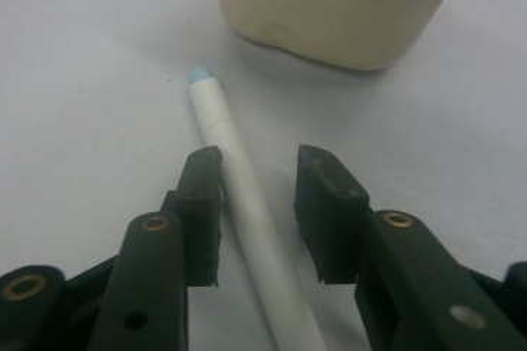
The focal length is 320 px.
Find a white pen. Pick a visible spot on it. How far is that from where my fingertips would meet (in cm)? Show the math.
Where the fingertips would meet: pixel (260, 193), depth ≈ 11.2 cm
White pen: pixel (240, 182), depth ≈ 9.3 cm
Forward = object depth - fingertip depth = 9.3 - 11.2 = -1.9 cm
Right of the fingertips ≈ -0.7 cm
Down from the fingertips ≈ -0.5 cm
Distance = sqrt(forward^2 + right^2 + down^2) = sqrt((-1.9)^2 + (-0.7)^2 + (-0.5)^2) = 2.1 cm
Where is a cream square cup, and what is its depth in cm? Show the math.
Pixel: (334, 28)
Edges: (243, 35), (419, 35)
Apparent size = 419 - 243 = 176 px
True size ≈ 6.5 cm
Distance from the camera = focal length * true size / apparent size = 320 * 6.5 / 176 = 11.8 cm
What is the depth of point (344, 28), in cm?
10.9
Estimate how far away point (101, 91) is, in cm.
13.3
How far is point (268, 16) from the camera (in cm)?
11.8
